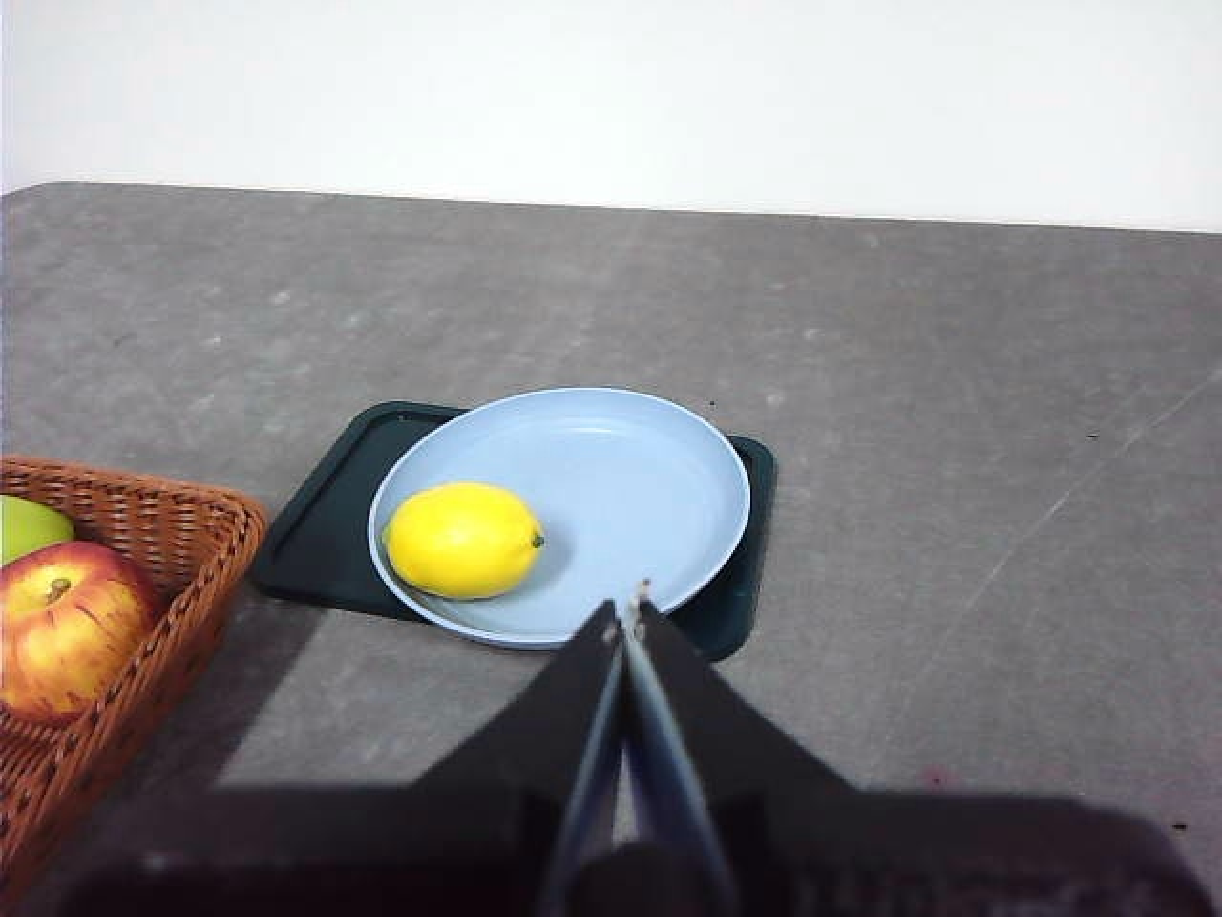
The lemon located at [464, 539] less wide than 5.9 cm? no
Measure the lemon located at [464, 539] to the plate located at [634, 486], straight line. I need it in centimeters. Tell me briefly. approx 12.3 cm
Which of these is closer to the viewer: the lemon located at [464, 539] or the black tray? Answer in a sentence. The closer one is the lemon.
